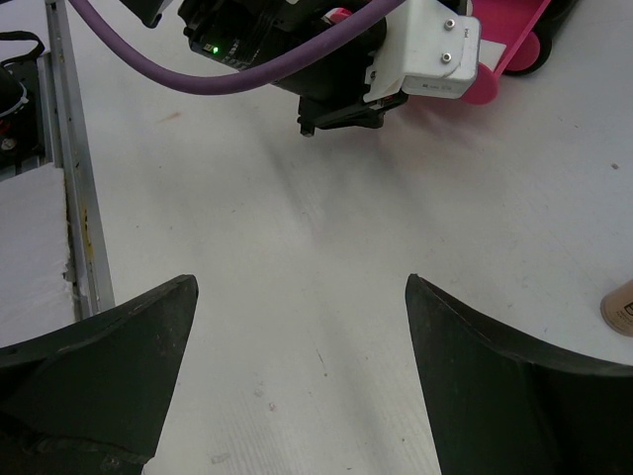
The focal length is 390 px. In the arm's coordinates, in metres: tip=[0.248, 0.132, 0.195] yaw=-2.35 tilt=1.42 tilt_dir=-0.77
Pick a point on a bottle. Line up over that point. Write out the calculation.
Bottle: at (616, 306)
Spot straight below the gripper: (331, 379)
Offset right in the picture ≈ 0.212 m
Offset up in the picture ≈ 0.042 m
Picture right, in the arm's axes = (cos(yaw), sin(yaw)) = (cos(-2.35), sin(-2.35)) = (-0.703, -0.711)
Picture up, in the arm's axes = (-sin(yaw), cos(yaw)) = (0.711, -0.703)
Move = offset right × picture right + offset up × picture up = 0.212 × (-0.703, -0.711) + 0.042 × (0.711, -0.703) = (-0.119, -0.180) m
New position = tip + move = (0.248, 0.132) + (-0.119, -0.180) = (0.129, -0.048) m
Length of the move = √((-0.119)² + (-0.180)²) = 0.216 m
Lined up to begin with (within 0.02 m)? 0.216 ≥ 0.02, so no
